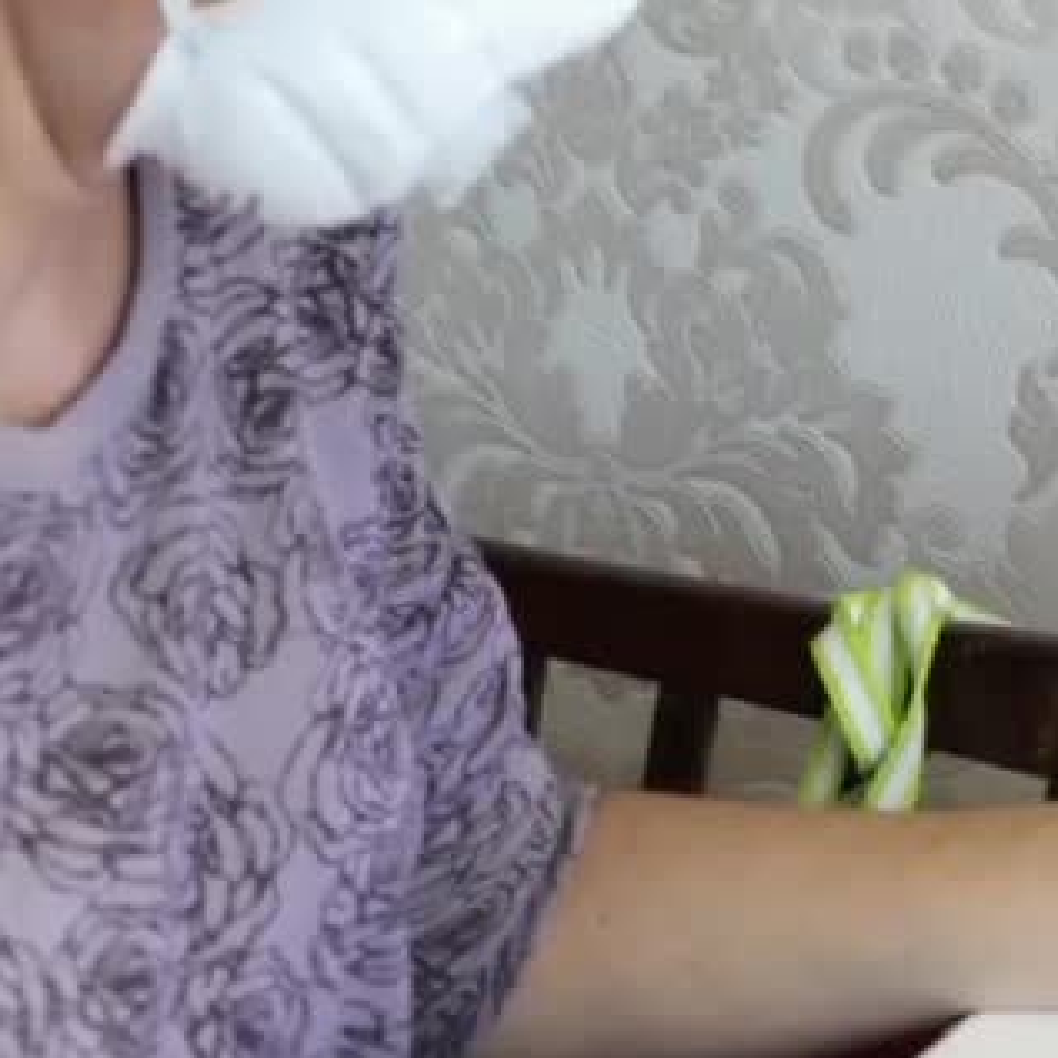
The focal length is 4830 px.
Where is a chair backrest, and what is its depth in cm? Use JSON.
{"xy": [769, 662], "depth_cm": 186.5}
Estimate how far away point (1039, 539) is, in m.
2.055
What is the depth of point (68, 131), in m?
1.544
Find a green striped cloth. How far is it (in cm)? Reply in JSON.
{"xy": [879, 695], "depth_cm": 183.4}
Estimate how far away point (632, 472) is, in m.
2.174
